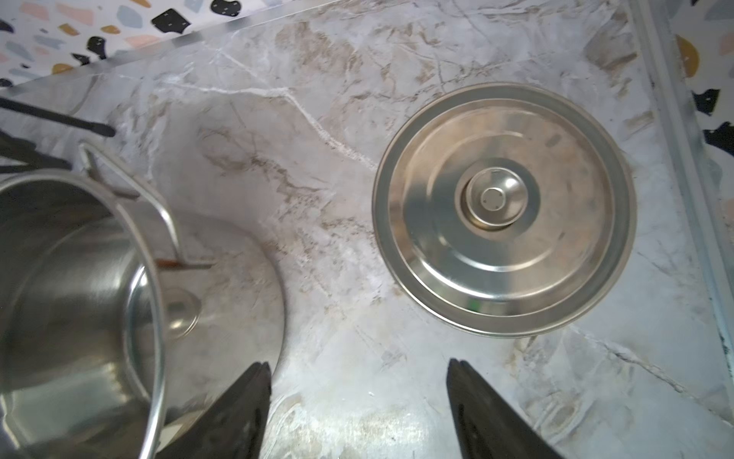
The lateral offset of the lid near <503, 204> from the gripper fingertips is 14.9 cm right.
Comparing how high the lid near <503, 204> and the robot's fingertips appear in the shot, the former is higher.
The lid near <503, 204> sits 27.4 cm from the camera.
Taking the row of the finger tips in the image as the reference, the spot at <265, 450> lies below it.
